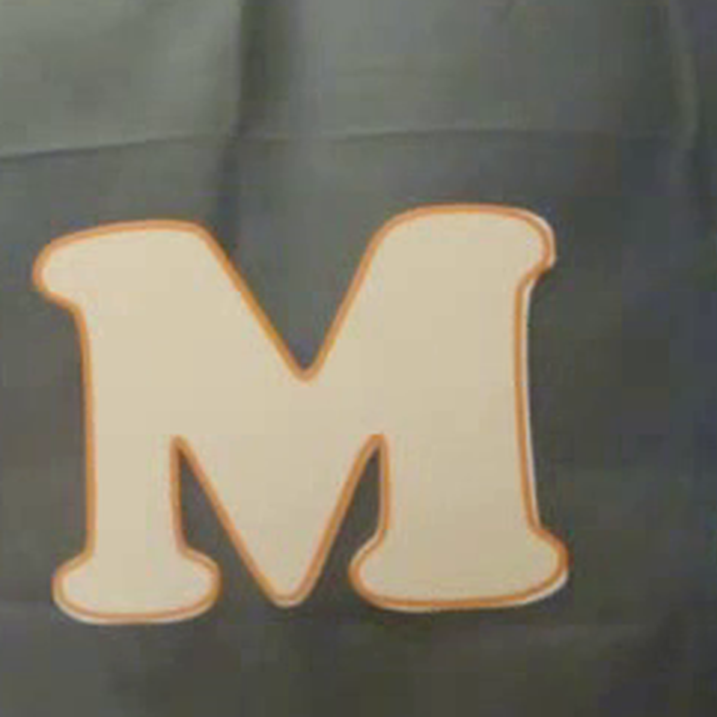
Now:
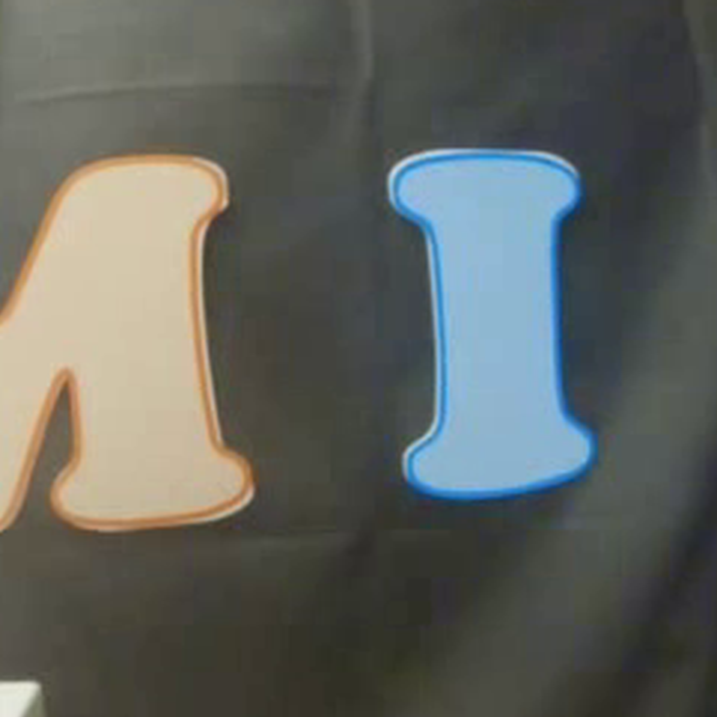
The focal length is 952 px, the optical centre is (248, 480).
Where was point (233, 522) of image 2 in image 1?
[543, 606]
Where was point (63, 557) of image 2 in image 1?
[355, 635]
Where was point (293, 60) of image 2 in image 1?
[612, 108]
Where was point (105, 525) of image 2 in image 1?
[408, 604]
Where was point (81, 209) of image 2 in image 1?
[398, 259]
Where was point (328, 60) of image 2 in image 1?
[650, 110]
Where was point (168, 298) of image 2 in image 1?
[489, 361]
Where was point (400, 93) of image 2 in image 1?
out of view
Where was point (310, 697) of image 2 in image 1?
out of view
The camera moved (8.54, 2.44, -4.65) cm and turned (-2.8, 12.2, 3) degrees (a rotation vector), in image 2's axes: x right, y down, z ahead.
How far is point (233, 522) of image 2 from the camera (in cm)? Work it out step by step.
Same point in image 1: (543, 606)
Lens distortion: too large to triangulate
Depth by eye: about 72.7 cm
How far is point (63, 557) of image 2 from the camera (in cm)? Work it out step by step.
Same point in image 1: (355, 635)
Lens distortion: too large to triangulate
Depth by eye: about 71.3 cm
